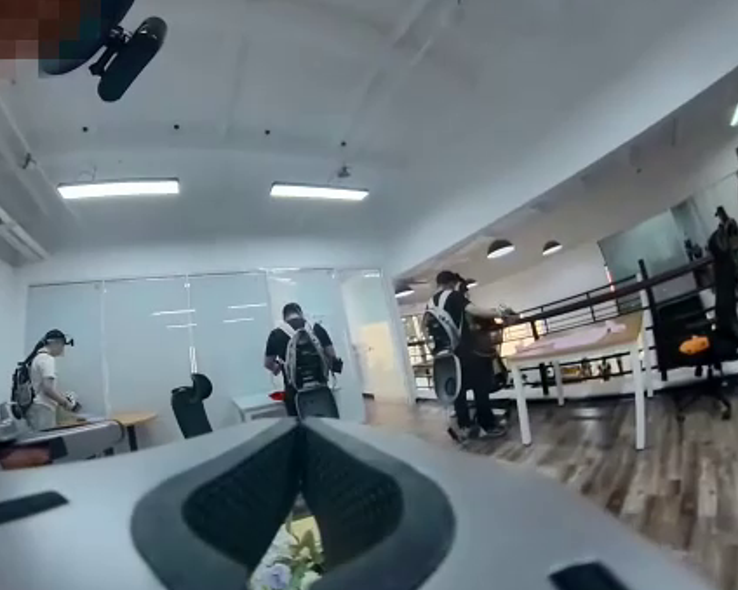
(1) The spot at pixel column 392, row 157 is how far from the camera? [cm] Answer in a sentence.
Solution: The spot at pixel column 392, row 157 sits about 365 cm away.
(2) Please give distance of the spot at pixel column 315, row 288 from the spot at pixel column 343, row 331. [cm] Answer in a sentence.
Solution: That's roughly 75 cm.
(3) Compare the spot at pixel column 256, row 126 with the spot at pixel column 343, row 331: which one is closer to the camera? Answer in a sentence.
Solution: That's the spot at pixel column 256, row 126.
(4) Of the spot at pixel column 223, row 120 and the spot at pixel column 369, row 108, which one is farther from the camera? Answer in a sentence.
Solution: My answer is the spot at pixel column 369, row 108.
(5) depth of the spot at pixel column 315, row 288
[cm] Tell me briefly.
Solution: Maybe 371 cm.
